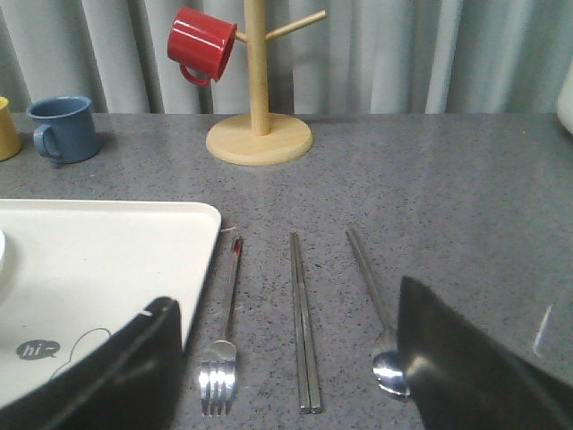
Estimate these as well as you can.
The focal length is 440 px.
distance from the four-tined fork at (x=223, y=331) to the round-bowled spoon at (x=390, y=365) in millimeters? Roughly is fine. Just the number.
126
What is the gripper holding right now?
The gripper doesn't appear to be holding anything.
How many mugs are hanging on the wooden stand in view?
One mug is hanging on the wooden stand.
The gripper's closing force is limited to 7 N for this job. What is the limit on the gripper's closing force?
7 N
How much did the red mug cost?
I can't tell the red mug's price from a photo.
